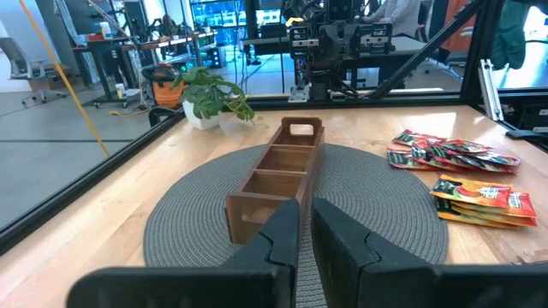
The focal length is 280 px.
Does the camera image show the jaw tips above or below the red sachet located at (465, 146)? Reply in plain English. In the camera image, the jaw tips are below the red sachet located at (465, 146).
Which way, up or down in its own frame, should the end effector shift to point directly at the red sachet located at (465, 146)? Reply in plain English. Move the gripper down.
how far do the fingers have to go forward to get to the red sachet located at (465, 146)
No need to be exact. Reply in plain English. 312mm forward.
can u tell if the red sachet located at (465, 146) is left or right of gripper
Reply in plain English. Right, no doubt.
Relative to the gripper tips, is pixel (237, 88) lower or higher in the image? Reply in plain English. In the image, pixel (237, 88) appears higher than the gripper tips.
